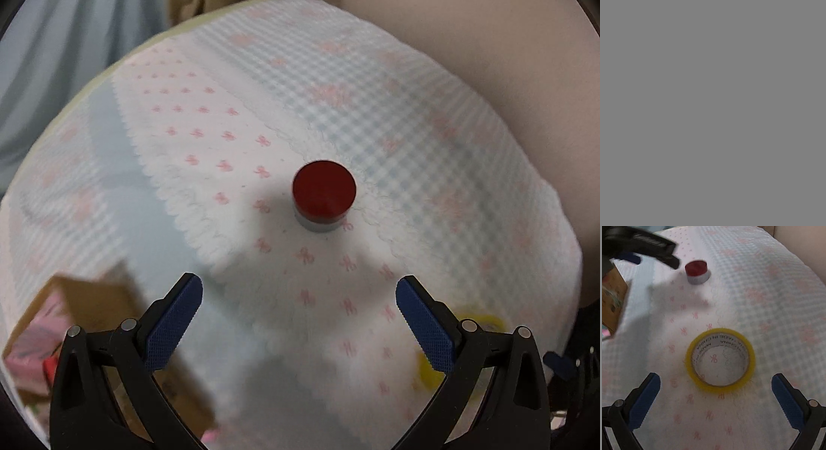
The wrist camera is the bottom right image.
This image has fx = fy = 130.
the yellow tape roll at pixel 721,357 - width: 9.3 cm
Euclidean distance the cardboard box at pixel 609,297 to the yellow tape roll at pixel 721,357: 29.4 cm
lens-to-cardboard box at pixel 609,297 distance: 23.1 cm
